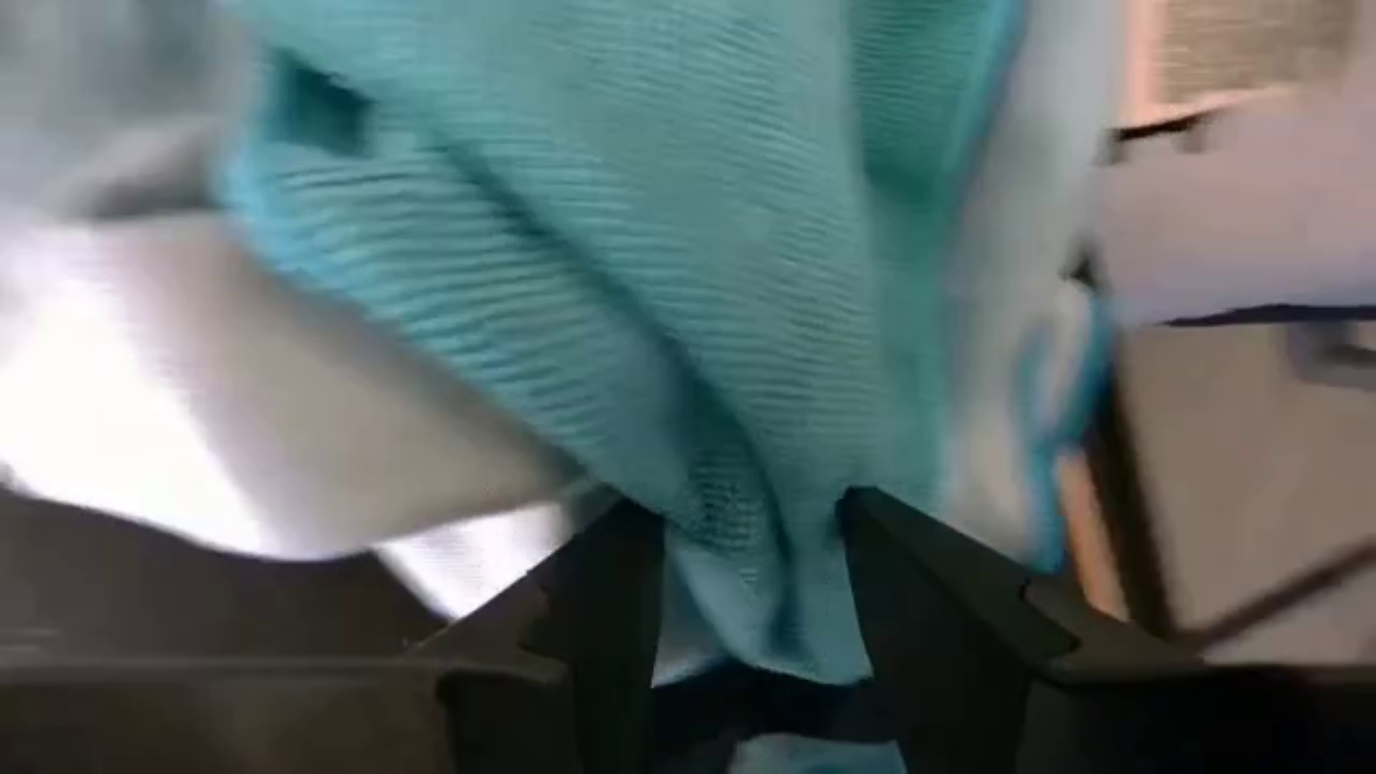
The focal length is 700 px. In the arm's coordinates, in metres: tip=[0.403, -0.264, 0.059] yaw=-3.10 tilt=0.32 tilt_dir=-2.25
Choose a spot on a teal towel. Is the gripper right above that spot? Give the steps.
Teal towel: at (740, 536)
Spot straight below the gripper: (758, 515)
Error right in the picture ≈ -0.004 m
Error up in the picture ≈ -0.002 m
Picture right, in the arm's axes = (cos(yaw), sin(yaw)) = (cos(-3.10), sin(-3.10)) = (-0.999, -0.042)
Picture up, in the arm's axes = (-sin(yaw), cos(yaw)) = (0.042, -0.999)
Move = error right · picture right + error up · picture up = -0.004 · (-0.999, -0.042) + (-0.002) · (0.042, -0.999) = (0.004, 0.002) m
New position = tip + move = (0.403, -0.264) + (0.004, 0.002) = (0.407, -0.262) m
Length of the move = √(0.004² + 0.002²) = 0.004 m
Lined up (within 0.02 m)? 0.004 < 0.02, so yes
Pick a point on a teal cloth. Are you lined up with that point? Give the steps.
Teal cloth: at (643, 280)
Spot straight below the gripper: (758, 515)
Error right in the picture ≈ -0.020 m
Error up in the picture ≈ 0.035 m
Picture right, in the arm's axes = (cos(yaw), sin(yaw)) = (cos(-3.10), sin(-3.10)) = (-0.999, -0.042)
Picture up, in the arm's axes = (-sin(yaw), cos(yaw)) = (0.042, -0.999)
Move = error right · picture right + error up · picture up = -0.020 · (-0.999, -0.042) + 0.035 · (0.042, -0.999) = (0.021, -0.034) m
New position = tip + move = (0.403, -0.264) + (0.021, -0.034) = (0.424, -0.298) m
Length of the move = √(0.021² + (-0.034)²) = 0.040 m
Lined up (within 0.02 m)? 0.040 ≥ 0.02, so no
